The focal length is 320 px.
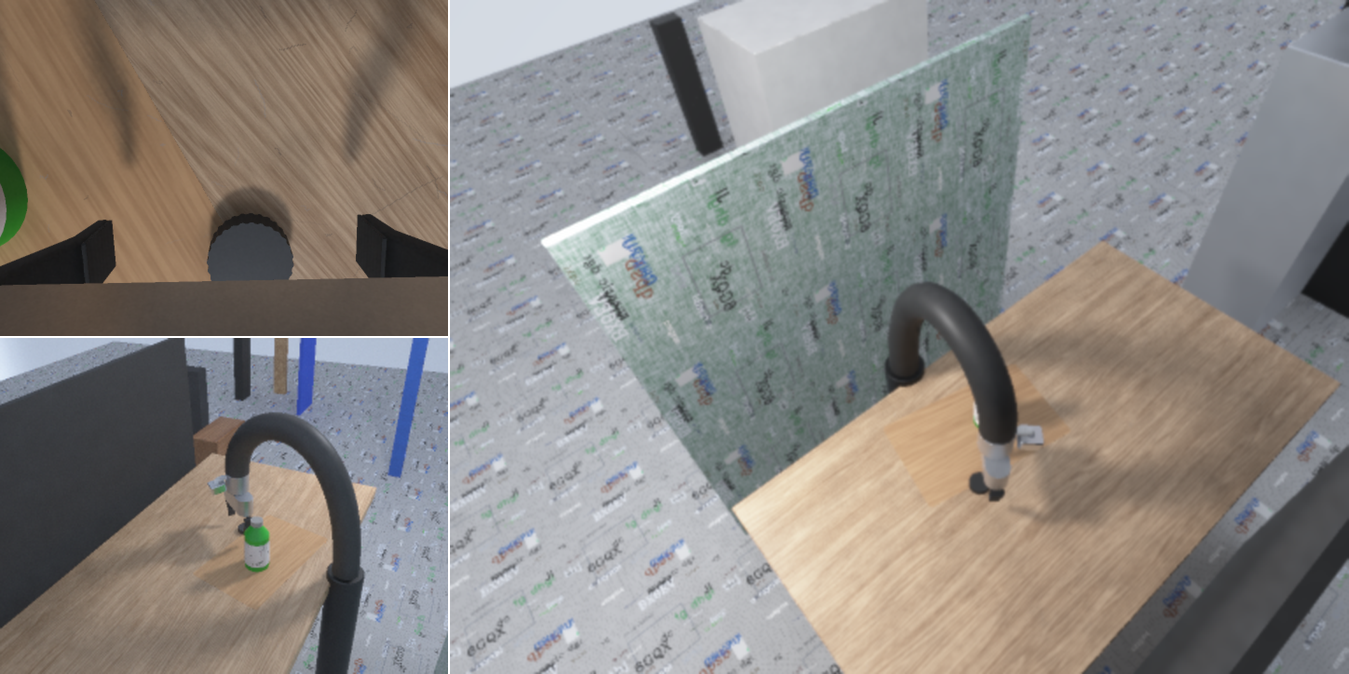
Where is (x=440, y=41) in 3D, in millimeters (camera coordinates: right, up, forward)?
(101, 59, 140)

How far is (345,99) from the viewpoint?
0.15m

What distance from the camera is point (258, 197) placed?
0.524ft

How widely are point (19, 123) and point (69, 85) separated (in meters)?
0.03

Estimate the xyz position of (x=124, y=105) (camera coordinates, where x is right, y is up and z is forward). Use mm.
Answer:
(-48, 30, 153)

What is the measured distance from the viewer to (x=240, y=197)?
6.30 inches

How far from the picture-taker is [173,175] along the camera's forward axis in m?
0.16

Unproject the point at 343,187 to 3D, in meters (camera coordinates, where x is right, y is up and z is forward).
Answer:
(0.060, -0.010, 0.156)

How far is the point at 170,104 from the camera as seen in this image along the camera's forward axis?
0.15 meters

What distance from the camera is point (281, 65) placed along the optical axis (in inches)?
5.74

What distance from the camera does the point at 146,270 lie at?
171 millimetres

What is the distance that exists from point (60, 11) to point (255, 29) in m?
0.09

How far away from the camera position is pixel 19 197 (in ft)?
0.53

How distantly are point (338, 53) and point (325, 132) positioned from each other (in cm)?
3.7

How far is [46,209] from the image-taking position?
0.17m

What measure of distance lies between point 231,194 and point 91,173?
7.1 cm
